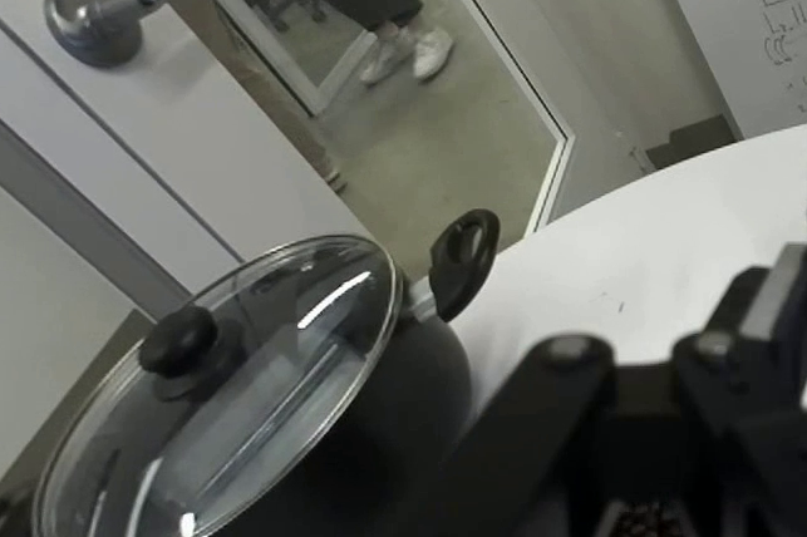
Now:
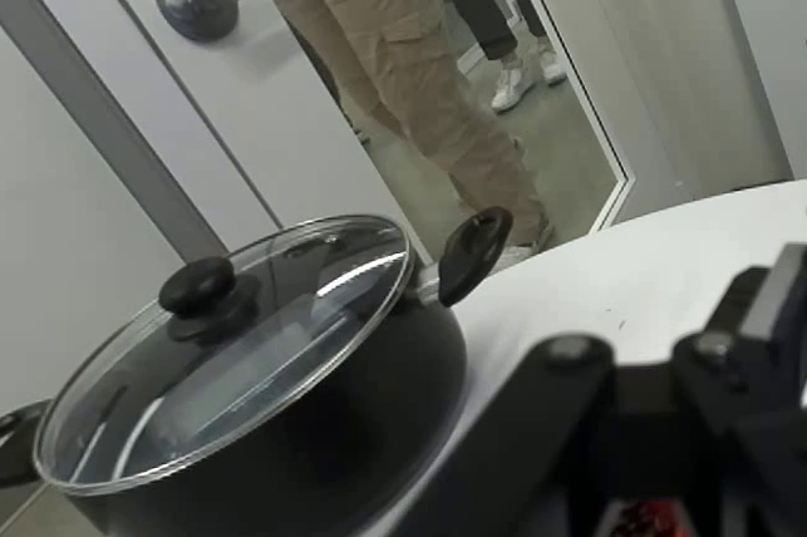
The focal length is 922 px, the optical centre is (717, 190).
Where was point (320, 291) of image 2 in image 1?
[303, 322]
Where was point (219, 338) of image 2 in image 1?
[210, 391]
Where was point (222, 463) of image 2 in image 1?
[247, 520]
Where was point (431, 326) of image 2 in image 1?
[431, 342]
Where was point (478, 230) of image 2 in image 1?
[462, 235]
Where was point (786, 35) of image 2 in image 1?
out of view
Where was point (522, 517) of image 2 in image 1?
on the gripper
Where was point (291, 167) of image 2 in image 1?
[226, 184]
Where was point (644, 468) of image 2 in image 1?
on the gripper
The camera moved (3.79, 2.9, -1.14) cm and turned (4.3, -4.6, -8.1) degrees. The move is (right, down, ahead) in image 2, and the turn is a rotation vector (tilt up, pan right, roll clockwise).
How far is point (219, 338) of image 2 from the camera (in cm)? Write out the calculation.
Match in image 1: (210, 391)
Lens distortion: small
Corrected for the turn = (210, 391) rotated by (-4.3, 4.6, 8.1) degrees = (268, 388)
Shift in y = 388 - 338 = 50 px
Pixels from centre = 388 - 190 = 198 px
Depth = (focal length · move down - pixels from centre · move ahead) / shift = (922 · 2.9 - 198 · (-1.14)) / 50 = (2673.8 - (-225.72)) / 50 = 2899.52 / 50 = 58.0 cm
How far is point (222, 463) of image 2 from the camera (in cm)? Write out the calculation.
Match in image 1: (247, 520)
Lens distortion: small
Corrected for the turn = (247, 520) rotated by (-4.3, 4.6, 8.1) degrees = (280, 521)
Shift in x = 280 - 222 = 58 px
Pixels from centre = 280 - 717 = -437 px
Depth = (focal length · move right - pixels from centre · move ahead) / shift = (922 · 3.79 - (-437) · (-1.14)) / 58 = (3494.38 - 498.18) / 58 = 2996.2 / 58 = 51.7 cm
